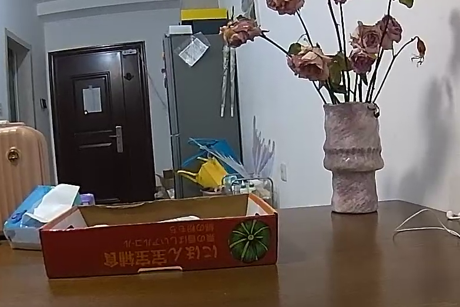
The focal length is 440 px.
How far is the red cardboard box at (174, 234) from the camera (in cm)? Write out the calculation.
True size ≈ 32.2 cm
Opposite edges: (42, 243), (277, 228)
Size in the image = √((277 − 42)² + (243 − 228)²) = 235 px
Depth = focal length × true size / size in the image = 440 × 32.2 / 235 = 60.3 cm
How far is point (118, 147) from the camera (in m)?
5.19
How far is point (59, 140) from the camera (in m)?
5.15
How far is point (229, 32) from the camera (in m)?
0.78
